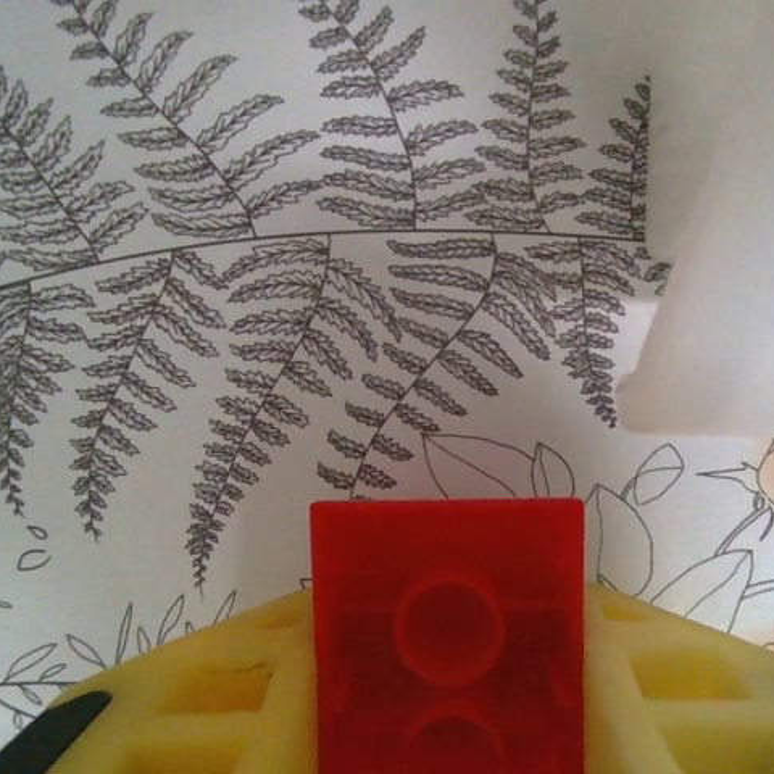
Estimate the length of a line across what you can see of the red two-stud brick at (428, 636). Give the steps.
Physical size ≈ 3.1 cm
Endpoints: (315, 636), (582, 636)
Apparent size = 582 - 315 = 267 px
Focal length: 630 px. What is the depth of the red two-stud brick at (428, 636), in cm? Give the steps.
Depth = focal length × physical size / apparent size = 630 × 3.1 / 267 = 7.3 cm
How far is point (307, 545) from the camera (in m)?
0.096
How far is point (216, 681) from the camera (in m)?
0.072
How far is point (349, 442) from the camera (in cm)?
9.7
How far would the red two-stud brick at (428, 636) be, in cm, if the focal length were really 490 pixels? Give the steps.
Depth = focal length × physical size / apparent size = 490 × 3.1 / 267 = 5.7 cm
